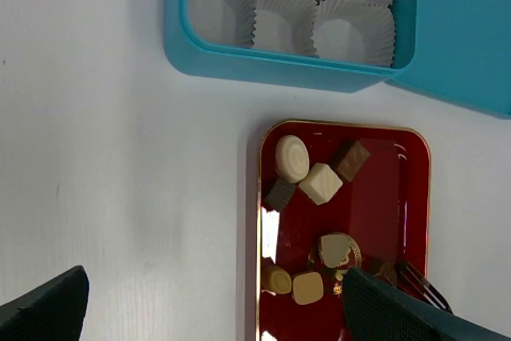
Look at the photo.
Along the tool axis, the chocolate @ <354, 154> sits beyond the tool tip by 188 mm.
From the end effector fingertips to the red tray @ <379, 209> it is 273 mm.
Looking down the gripper's axis, the fingertips are behind the lid @ <481, 19> by 330 mm.
The off-center distance of the lid @ <481, 19> from the gripper centerline is 258 mm to the right.
The lateral move that lines the hand up with the chocolate @ <354, 154> is 114 mm to the right.
